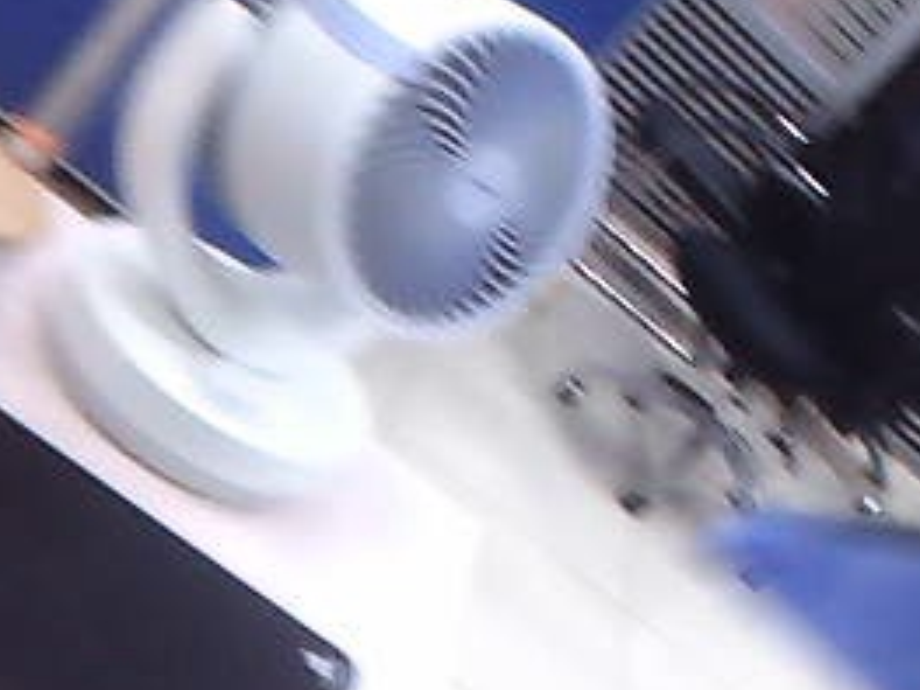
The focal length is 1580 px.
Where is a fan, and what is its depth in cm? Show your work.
Location: (397, 127)
Edge pixels: (83, 404), (511, 4)
Apparent size = √((511 - 83)² + (404 - 4)²) = 586 px
True size ≈ 32.4 cm
Depth = focal length × true size / apparent size = 1580 × 32.4 / 586 = 87.4 cm
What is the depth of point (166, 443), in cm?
89.2
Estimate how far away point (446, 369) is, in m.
3.250
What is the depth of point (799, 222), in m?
3.711
